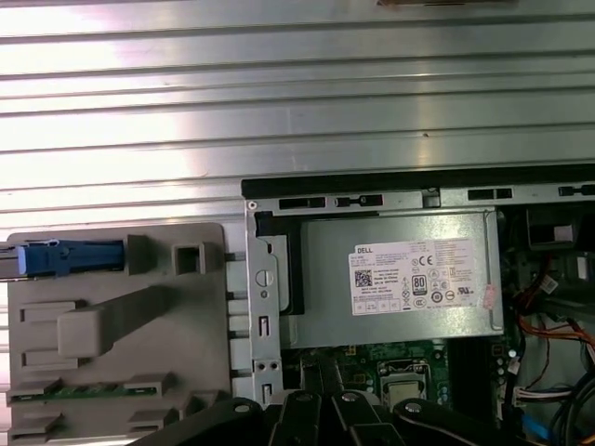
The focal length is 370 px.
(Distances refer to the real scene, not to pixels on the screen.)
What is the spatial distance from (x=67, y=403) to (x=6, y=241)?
0.571 feet

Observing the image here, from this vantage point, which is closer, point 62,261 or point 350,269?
point 350,269

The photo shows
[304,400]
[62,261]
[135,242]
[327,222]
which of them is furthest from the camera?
[135,242]

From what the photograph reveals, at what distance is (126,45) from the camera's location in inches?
15.07

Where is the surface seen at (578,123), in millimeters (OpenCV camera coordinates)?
(302, -113, 391)

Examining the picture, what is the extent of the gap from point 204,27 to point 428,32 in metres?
0.24

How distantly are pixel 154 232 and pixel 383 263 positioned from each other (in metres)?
0.25

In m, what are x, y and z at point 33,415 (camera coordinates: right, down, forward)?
(-0.260, 0.186, 0.359)

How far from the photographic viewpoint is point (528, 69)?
39.3cm

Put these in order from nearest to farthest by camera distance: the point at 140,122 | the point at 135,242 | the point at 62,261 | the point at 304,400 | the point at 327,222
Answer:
1. the point at 304,400
2. the point at 327,222
3. the point at 62,261
4. the point at 135,242
5. the point at 140,122

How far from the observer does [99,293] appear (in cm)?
36.6

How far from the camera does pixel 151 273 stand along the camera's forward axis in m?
0.37

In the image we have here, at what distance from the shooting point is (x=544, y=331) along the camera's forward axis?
0.34 m

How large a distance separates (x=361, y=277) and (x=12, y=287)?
1.169 feet

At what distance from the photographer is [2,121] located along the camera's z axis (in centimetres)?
37.8

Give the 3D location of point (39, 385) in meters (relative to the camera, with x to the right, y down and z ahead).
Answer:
(-0.248, 0.151, 0.349)

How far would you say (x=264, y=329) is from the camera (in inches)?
8.08

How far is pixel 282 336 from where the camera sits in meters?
0.22

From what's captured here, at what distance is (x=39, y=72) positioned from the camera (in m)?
0.38

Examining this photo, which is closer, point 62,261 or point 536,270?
point 62,261

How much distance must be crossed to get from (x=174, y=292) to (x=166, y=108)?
0.19 metres

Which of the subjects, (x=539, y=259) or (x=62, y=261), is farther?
(x=539, y=259)

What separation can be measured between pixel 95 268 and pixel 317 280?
18.7cm
